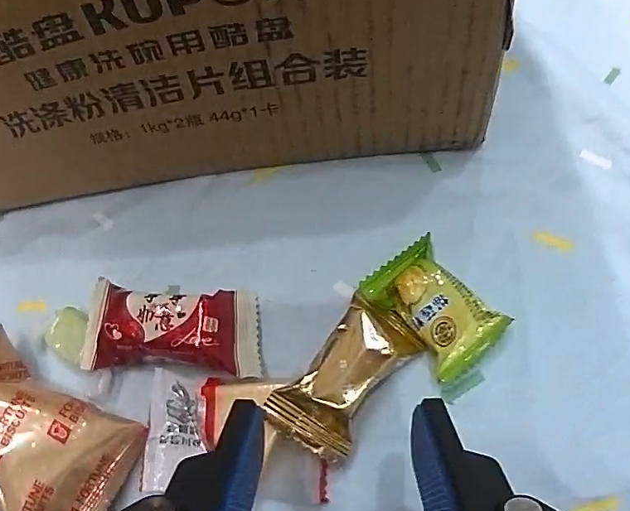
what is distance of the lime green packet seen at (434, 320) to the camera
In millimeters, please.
That's 158mm.
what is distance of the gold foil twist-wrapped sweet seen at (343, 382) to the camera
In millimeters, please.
That's 151mm.
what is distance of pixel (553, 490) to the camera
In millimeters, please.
That's 136mm.
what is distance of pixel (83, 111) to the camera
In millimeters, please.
That's 164mm.
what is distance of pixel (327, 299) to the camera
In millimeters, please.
That's 177mm.
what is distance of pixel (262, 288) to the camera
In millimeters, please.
That's 182mm.
